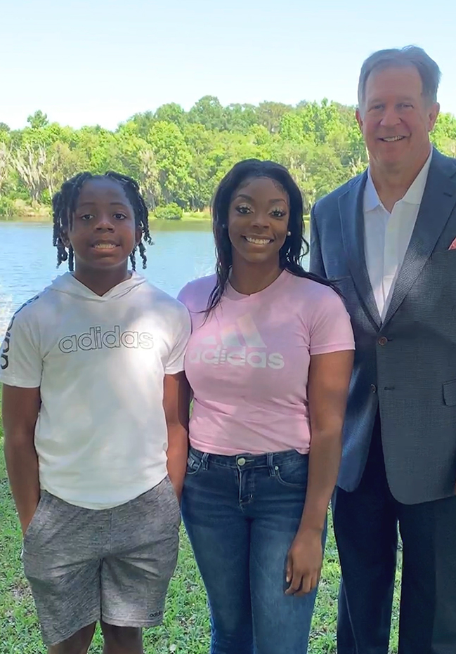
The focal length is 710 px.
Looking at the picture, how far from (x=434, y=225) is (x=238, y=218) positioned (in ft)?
1.82

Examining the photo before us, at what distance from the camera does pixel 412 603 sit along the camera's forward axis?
2121mm

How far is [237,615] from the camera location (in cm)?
196

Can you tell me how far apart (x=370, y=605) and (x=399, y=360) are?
84 cm

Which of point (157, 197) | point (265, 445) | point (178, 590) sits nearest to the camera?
point (265, 445)

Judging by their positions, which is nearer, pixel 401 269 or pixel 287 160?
pixel 401 269

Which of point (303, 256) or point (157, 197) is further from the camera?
point (157, 197)

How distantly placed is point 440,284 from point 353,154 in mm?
33713

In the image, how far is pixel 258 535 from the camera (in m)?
1.88

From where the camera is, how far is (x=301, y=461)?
1.88 meters

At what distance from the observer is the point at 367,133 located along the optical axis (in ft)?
6.79

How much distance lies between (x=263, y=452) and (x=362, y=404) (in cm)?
41

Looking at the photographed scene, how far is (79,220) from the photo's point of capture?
1.92m

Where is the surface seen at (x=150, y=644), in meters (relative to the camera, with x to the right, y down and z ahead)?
(-0.33, 1.35, 2.94)

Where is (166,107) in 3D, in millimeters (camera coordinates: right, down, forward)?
(-4437, -15960, 53975)

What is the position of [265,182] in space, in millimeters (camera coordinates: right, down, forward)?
(99, -378, 1920)

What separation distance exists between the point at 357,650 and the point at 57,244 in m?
1.60

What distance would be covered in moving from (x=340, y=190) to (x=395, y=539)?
1.12 metres

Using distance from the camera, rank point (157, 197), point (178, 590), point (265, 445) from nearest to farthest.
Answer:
1. point (265, 445)
2. point (178, 590)
3. point (157, 197)

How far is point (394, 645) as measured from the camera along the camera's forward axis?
9.68ft

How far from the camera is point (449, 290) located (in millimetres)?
1967

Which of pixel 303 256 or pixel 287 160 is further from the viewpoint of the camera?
pixel 287 160

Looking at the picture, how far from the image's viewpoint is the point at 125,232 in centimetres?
195
